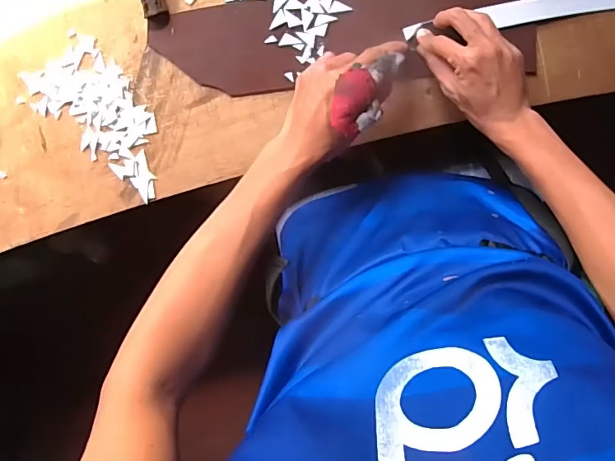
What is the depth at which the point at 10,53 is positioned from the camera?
1.610ft

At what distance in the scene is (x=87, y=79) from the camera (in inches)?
19.90

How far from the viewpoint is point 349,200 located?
0.524 metres

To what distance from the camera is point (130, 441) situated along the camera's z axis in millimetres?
265

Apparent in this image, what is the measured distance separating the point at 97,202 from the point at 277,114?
0.237 m

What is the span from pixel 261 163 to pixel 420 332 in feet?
0.664

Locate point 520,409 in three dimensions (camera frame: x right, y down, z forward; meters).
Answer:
(0.112, 0.095, 0.240)

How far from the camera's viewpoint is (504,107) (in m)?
0.427

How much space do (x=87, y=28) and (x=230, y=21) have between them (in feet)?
0.530

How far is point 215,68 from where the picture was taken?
0.507 meters

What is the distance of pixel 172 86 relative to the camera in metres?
0.514

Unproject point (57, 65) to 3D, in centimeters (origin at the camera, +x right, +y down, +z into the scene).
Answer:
(-28.2, -18.6, 50.0)

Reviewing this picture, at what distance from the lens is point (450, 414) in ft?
0.829

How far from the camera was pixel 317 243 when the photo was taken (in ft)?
1.626

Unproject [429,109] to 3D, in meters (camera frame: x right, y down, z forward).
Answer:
(0.128, -0.129, 0.518)
